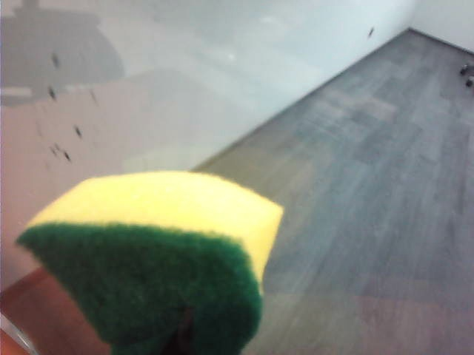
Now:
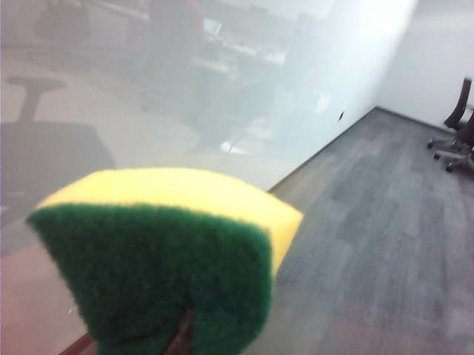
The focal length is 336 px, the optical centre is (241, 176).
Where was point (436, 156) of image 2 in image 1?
[468, 83]
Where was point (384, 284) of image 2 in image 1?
[398, 203]
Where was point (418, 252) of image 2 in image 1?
[436, 176]
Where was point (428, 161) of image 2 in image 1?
[458, 87]
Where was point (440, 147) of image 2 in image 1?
[472, 73]
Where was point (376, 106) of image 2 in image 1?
[409, 28]
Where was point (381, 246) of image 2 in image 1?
[399, 168]
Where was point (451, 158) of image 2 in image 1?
out of view
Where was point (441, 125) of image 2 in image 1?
out of view
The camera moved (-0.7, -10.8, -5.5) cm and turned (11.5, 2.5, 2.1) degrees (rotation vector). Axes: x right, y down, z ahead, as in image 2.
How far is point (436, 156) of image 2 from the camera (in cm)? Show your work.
In image 1: (468, 83)
Lens distortion: small
Corrected for the turn = (468, 83) rotated by (-11.5, -2.5, -2.1) degrees = (438, 147)
Parallax in y = 147 - 156 = -9 px, too small to triangulate
Depth by eye ~ 411.4 cm
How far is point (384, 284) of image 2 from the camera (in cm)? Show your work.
In image 1: (398, 203)
Lens distortion: small
Corrected for the turn = (398, 203) rotated by (-11.5, -2.5, -2.1) degrees = (388, 266)
Parallax in y = 266 - 284 = -18 px
Pixels from centre = 266 - 176 = 90 px
Depth = (focal length * move down - pixels from centre * move ahead) / parallax = (336 * (-10.8) - 90 * (-5.5)) / (-18) = (-3628.8 - (-495)) / (-18) = -3133.8 / (-18) = 174.1 cm
